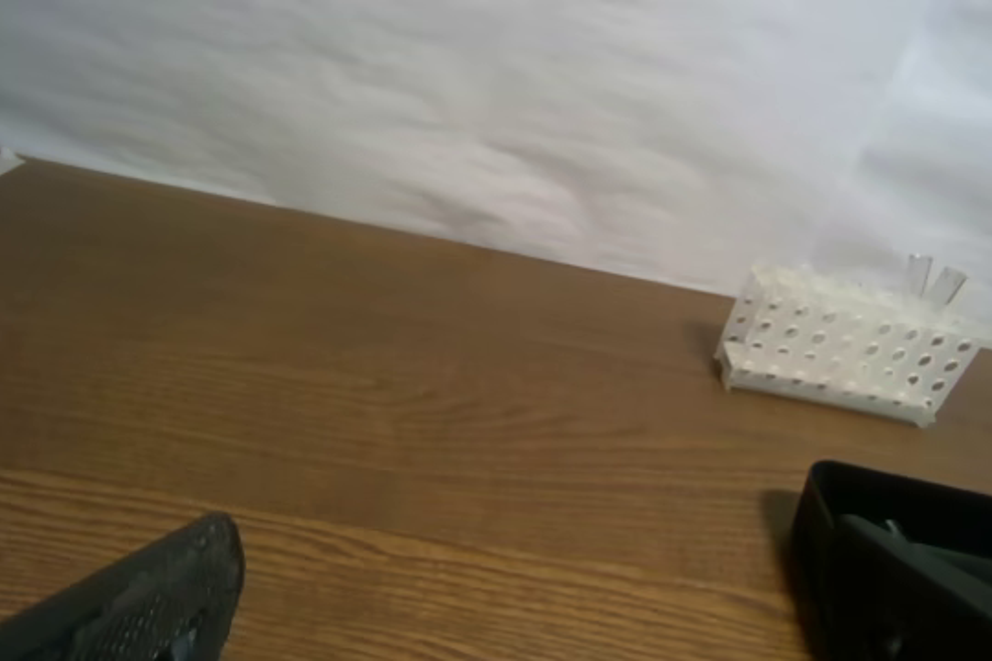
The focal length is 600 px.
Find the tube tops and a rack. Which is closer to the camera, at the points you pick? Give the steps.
Tube tops: pixel (941, 285), depth ≈ 62.8 cm
Rack: pixel (849, 344), depth ≈ 46.1 cm
Depths: 46.1 < 62.8
Closer: rack
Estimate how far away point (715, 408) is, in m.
0.46
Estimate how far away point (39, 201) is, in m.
0.54
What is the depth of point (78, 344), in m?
0.38
